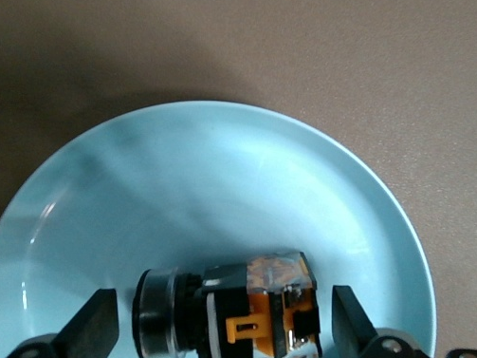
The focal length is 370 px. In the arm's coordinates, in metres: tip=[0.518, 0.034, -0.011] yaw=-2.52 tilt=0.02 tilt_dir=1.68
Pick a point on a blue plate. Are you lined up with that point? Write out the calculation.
Blue plate: pixel (210, 181)
Where the gripper would land: (226, 296)
Offset right in the image ~ -0.005 m
Offset up in the image ~ 0.053 m
Image right, in the arm's axes = (cos(yaw), sin(yaw)) = (cos(-2.52), sin(-2.52)) = (-0.813, -0.582)
Image up, in the arm's axes = (-sin(yaw), cos(yaw)) = (0.582, -0.813)
Move = offset right * image right + offset up * image up = -0.005 * (-0.813, -0.582) + 0.053 * (0.582, -0.813) = (0.035, -0.040) m
Goal = tip + move = (0.518, 0.034) + (0.035, -0.040) = (0.553, -0.006) m
Length of the move = sqrt(0.035**2 + (-0.040)**2) = 0.053 m
Lined up (within 0.02 m)? 0.053 >= 0.02, so no
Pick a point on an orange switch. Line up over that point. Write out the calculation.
Orange switch: pixel (247, 314)
Where the gripper would land: (226, 296)
Offset right in the image ~ 0.010 m
Offset up in the image ~ 0.010 m (as if seen from straight overhead; perspective puts the point's pixel below the landing spot)
Image right, in the arm's axes = (cos(yaw), sin(yaw)) = (cos(-2.52), sin(-2.52)) = (-0.813, -0.582)
Image up, in the arm's axes = (-sin(yaw), cos(yaw)) = (0.582, -0.813)
Move = offset right * image right + offset up * image up = 0.010 * (-0.813, -0.582) + 0.010 * (0.582, -0.813) = (-0.002, -0.014) m
Goal = tip + move = (0.518, 0.034) + (-0.002, -0.014) = (0.516, 0.020) m
Length of the move = sqrt((-0.002)**2 + (-0.014)**2) = 0.014 m
Lined up already (within 0.02 m)? 0.014 < 0.02, so yes
